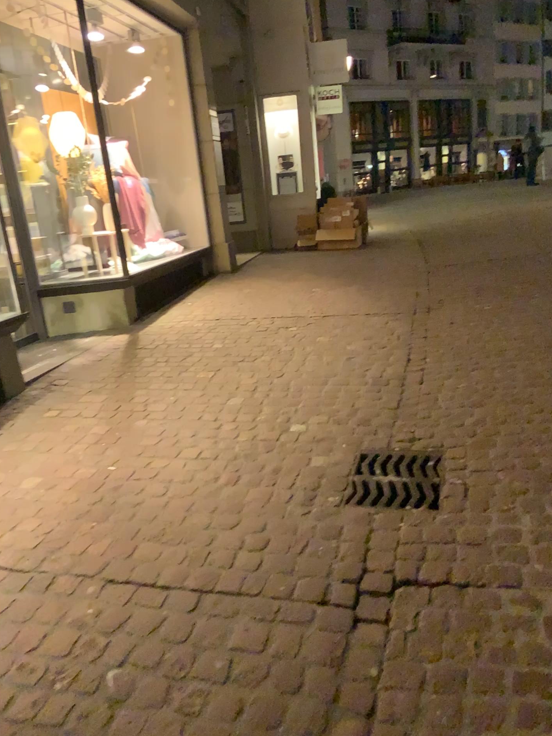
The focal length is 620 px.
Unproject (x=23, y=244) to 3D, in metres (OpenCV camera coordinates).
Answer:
(-1.60, -0.78, 3.90)

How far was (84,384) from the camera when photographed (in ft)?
13.2

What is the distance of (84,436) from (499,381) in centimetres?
225

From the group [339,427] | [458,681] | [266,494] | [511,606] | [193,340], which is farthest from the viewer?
[193,340]

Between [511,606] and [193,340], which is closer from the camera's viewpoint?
[511,606]

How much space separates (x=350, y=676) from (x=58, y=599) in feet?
3.30

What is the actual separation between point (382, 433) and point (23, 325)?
2.48 meters

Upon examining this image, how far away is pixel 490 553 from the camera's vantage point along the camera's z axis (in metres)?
2.01

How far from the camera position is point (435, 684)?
1592 millimetres

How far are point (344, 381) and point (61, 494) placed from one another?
5.68 ft

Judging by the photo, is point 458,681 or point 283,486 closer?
point 458,681

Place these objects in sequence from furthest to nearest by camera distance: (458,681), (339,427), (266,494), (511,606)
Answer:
(339,427)
(266,494)
(511,606)
(458,681)

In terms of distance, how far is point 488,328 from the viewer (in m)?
4.30

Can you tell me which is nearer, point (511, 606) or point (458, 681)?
point (458, 681)

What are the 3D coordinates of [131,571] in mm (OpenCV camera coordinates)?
(-504, 709, 2162)

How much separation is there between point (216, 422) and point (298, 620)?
1.55 metres

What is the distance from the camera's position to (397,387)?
352cm

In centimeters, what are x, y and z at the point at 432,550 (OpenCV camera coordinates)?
(53, 62, 209)

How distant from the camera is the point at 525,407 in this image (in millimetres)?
3017

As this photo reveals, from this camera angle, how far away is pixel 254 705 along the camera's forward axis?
1.59 m

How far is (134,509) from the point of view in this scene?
2.54 metres

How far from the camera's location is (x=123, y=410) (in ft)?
11.7

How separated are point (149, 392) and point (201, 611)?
2.02m
